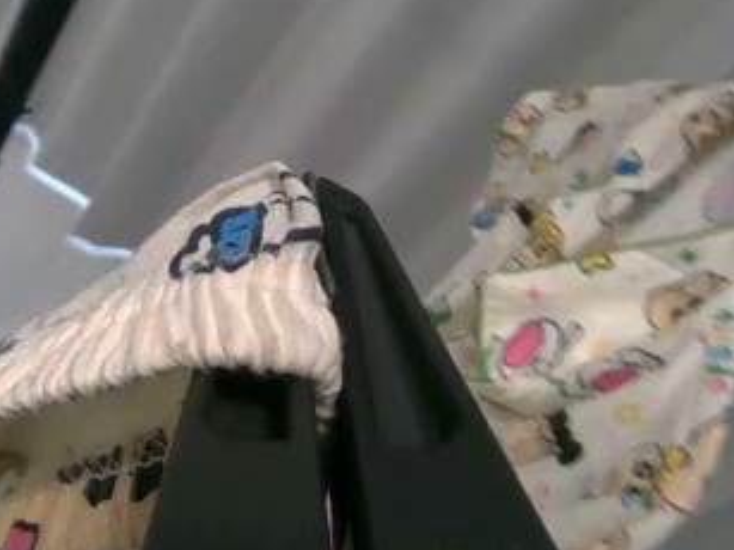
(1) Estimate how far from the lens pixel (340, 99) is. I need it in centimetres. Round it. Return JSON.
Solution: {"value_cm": 121}
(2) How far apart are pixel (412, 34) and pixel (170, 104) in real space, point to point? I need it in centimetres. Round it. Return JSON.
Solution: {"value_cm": 46}
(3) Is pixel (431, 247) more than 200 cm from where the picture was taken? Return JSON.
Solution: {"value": false}
